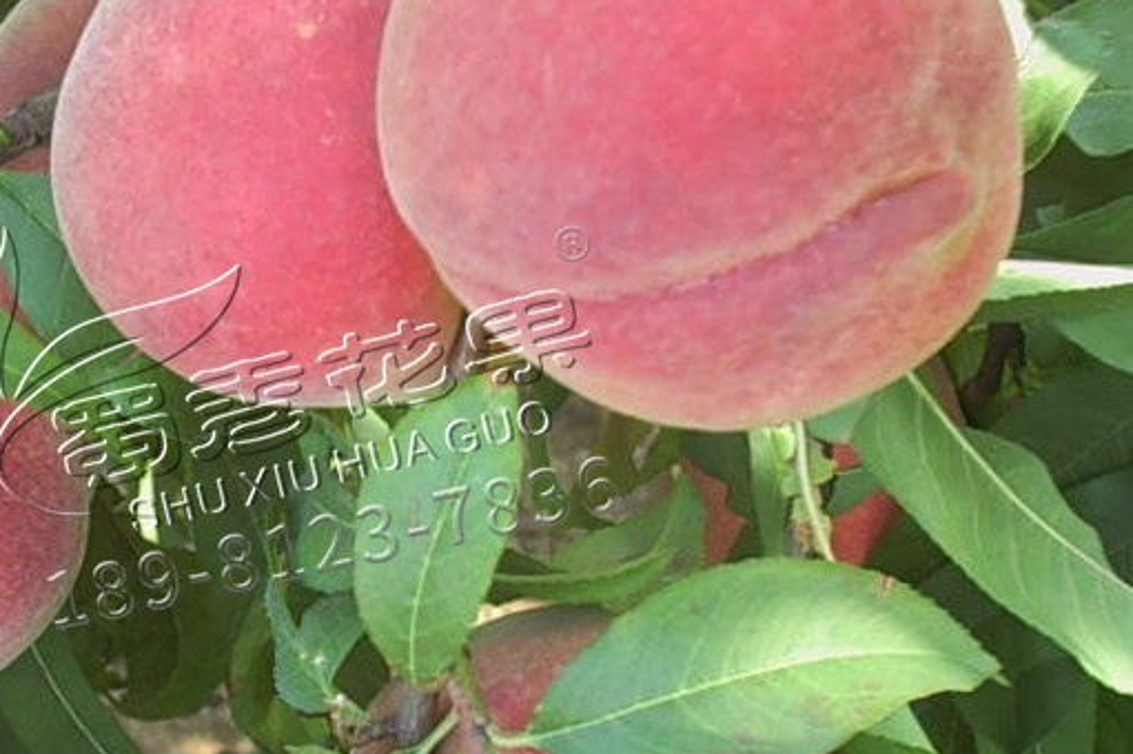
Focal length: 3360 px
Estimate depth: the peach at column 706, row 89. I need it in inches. Close to 15.5 inches.
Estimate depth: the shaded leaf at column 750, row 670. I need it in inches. Close to 17.9 inches.
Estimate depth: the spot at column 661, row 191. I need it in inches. Close to 15.7 inches.
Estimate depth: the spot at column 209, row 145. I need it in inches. Close to 17.1 inches.
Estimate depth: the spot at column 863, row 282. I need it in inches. Close to 16.1 inches.
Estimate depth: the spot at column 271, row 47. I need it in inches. Close to 17.2 inches.
